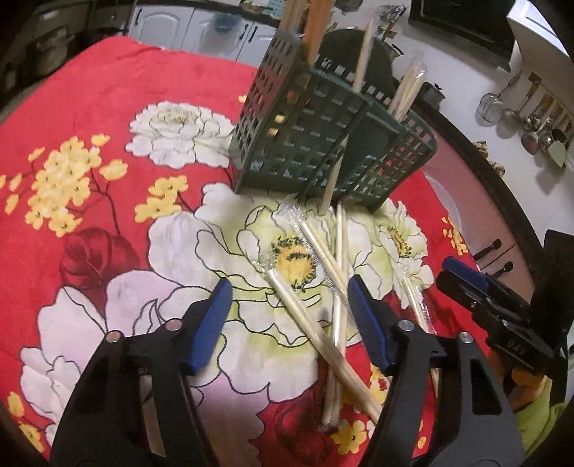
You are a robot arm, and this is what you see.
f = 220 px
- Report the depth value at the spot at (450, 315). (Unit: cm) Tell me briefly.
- I'd say 21.0 centimetres.
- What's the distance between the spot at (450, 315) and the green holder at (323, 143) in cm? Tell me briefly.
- The distance is about 25.8 centimetres.
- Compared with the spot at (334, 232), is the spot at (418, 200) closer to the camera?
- Nope
